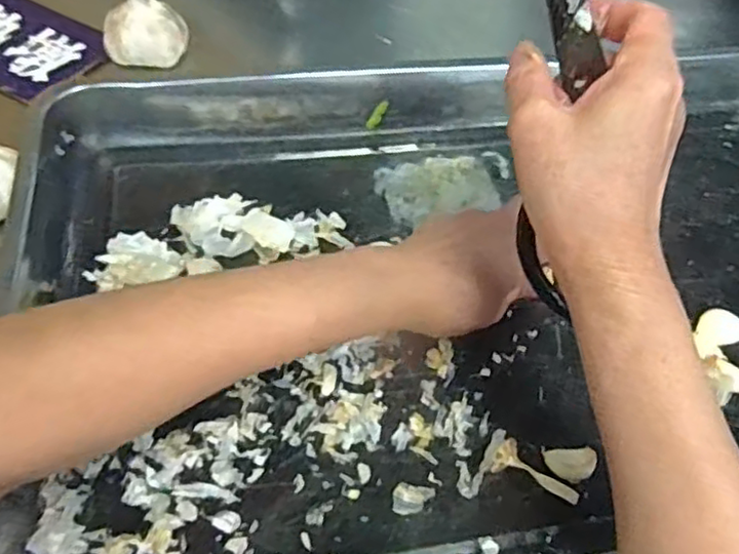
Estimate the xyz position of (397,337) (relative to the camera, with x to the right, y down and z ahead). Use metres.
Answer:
(0.019, 0.039, 0.426)

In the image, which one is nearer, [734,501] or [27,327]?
[734,501]

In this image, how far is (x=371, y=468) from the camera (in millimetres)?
374

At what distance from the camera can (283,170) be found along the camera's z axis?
0.52 metres

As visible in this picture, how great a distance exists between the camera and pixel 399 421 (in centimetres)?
39.1

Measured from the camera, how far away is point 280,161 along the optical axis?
0.52 meters

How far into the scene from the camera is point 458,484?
367mm

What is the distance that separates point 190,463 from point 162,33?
34.9cm

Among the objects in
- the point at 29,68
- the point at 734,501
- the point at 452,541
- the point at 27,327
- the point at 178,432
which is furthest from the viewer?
the point at 29,68

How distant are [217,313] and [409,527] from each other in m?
0.15

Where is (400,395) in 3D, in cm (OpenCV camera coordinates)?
(2.0, 7.2, 40.1)

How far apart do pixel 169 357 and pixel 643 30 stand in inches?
9.31

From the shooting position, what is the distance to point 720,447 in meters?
0.25

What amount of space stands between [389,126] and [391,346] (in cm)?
19.0

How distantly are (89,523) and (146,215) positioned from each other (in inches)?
8.18

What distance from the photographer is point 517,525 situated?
352 millimetres

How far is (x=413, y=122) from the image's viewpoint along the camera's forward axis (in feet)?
1.74

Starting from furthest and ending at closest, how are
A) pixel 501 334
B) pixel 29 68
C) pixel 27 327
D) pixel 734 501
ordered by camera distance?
pixel 29 68 > pixel 501 334 > pixel 27 327 > pixel 734 501

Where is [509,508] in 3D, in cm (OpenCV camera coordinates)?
(7.7, 12.7, 35.8)

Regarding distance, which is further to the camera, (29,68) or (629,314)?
(29,68)

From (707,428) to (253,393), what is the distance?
24.8 cm

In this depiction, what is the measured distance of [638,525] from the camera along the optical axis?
26.1cm
